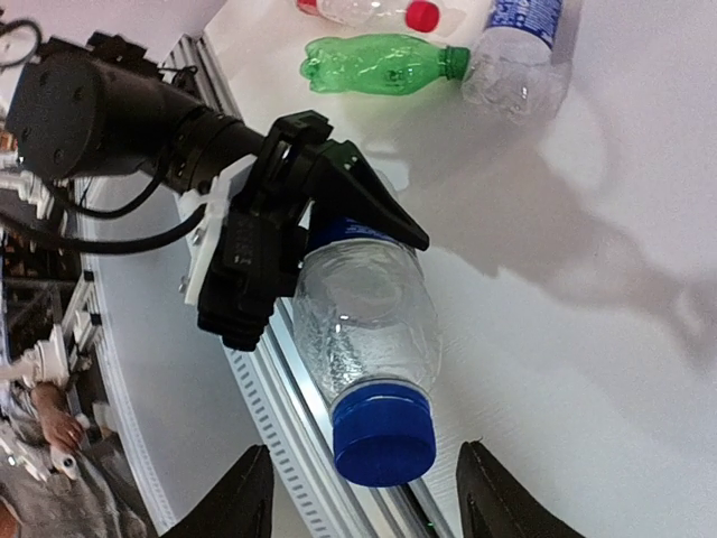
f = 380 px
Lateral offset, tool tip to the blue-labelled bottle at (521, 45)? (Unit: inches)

5 to the right

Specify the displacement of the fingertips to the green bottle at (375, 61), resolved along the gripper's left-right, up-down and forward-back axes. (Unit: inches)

1 to the right; 5 up; 12 forward

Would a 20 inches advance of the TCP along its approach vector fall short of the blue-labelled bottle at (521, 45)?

no

